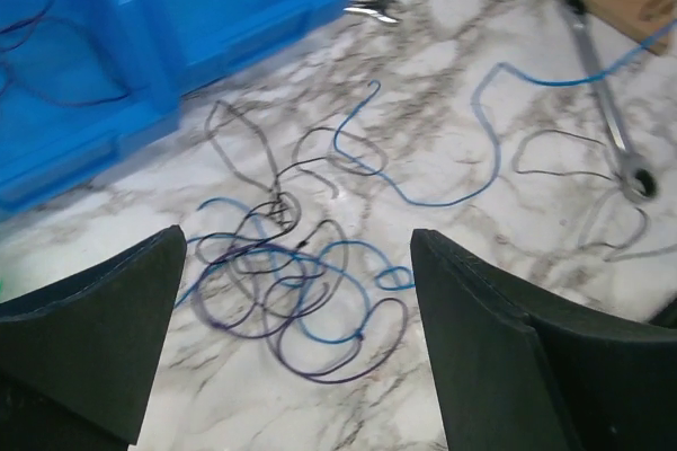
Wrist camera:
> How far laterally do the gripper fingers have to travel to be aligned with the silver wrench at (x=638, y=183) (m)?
0.310 meters to the right or so.
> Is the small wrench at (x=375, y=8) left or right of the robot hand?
From what I can see, right.
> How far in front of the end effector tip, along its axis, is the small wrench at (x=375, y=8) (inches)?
The small wrench at (x=375, y=8) is 11.7 inches ahead.
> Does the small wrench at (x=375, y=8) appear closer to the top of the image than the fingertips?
Yes.
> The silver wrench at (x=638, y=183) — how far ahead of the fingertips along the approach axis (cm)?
Approx. 18.7 centimeters.
